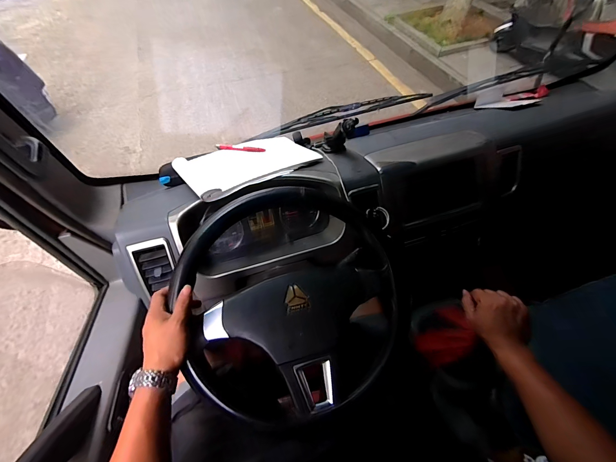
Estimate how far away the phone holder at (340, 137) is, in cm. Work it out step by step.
Edge pixels: (323, 150), (358, 118)
Real size ≈ 11.6 cm
Size in the image = √((358 − 323)² + (150 − 118)²) = 47 px
Focal length ≈ 300 px
Depth = focal length × real size / size in the image = 300 × 11.6 / 47 = 74.0 cm
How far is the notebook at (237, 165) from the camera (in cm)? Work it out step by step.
Edge pixels: (185, 182), (317, 152)
Real size ≈ 33.6 cm
Size in the image = √((317 − 185)² + (182 − 152)²) = 135 px
Depth = focal length × real size / size in the image = 300 × 33.6 / 135 = 74.7 cm
